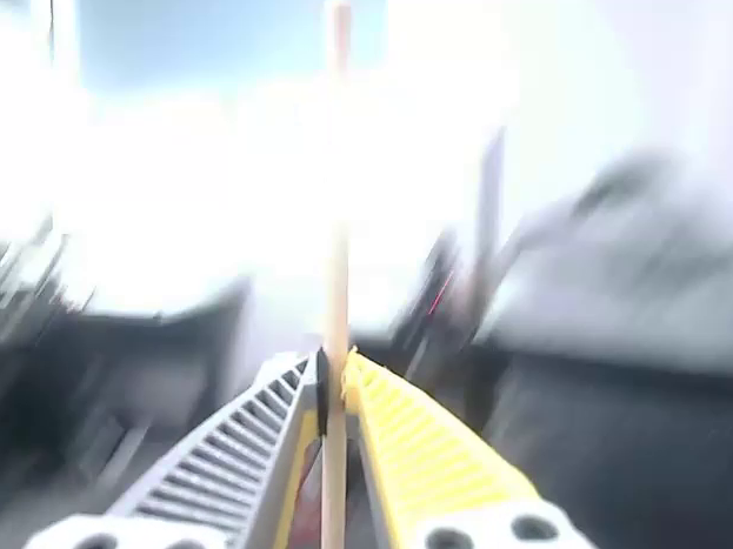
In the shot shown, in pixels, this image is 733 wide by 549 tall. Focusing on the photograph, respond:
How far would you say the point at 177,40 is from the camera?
180.4 cm

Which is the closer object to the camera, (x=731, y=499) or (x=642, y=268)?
(x=731, y=499)

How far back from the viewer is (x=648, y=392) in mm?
539

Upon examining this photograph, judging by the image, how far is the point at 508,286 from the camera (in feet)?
2.862

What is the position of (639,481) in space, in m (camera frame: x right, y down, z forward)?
(0.288, 0.218, 0.572)

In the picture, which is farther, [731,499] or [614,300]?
[614,300]

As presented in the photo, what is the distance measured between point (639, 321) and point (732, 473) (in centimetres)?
21.8

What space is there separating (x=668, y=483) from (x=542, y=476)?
0.410 feet

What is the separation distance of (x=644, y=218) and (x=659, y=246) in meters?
0.064

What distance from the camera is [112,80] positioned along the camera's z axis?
1.802m

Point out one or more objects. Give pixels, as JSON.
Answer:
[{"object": "single upright chopstick", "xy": [335, 171]}]

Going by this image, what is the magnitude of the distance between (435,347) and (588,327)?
25.42 inches

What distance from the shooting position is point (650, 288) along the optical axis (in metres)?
0.739

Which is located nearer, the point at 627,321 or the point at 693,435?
the point at 693,435

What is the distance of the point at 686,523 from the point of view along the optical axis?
1.900 ft

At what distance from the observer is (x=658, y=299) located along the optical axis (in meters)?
0.732

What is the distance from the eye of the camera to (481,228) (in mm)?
1634

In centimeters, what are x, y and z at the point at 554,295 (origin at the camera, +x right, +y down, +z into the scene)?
(27.4, 3.1, 78.4)
